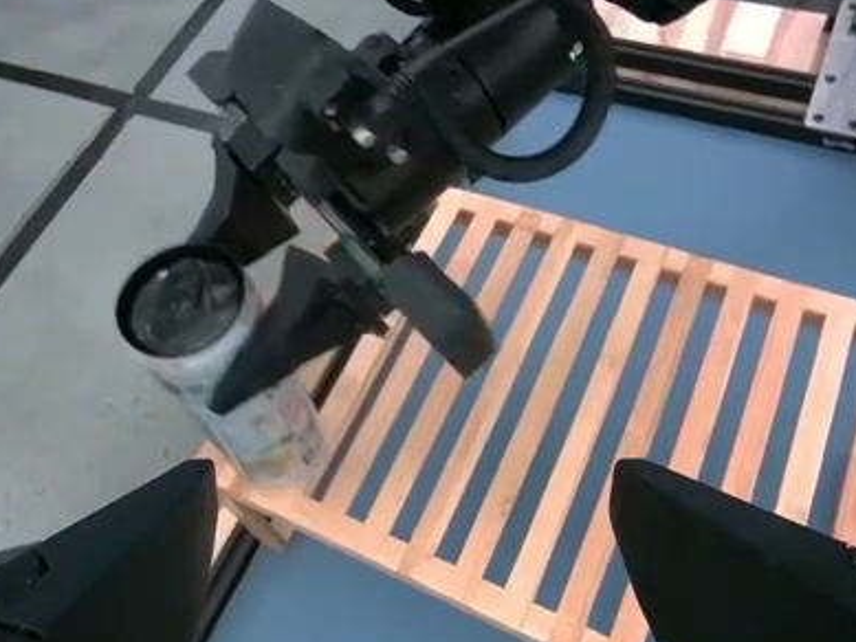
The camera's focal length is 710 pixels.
In order to align with the can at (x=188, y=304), should the arm translate left or right? Reply in plain English.
I'd say left.

Guess how far the can is from the lens. Reply in plain English.
About 30.3 cm from the camera.

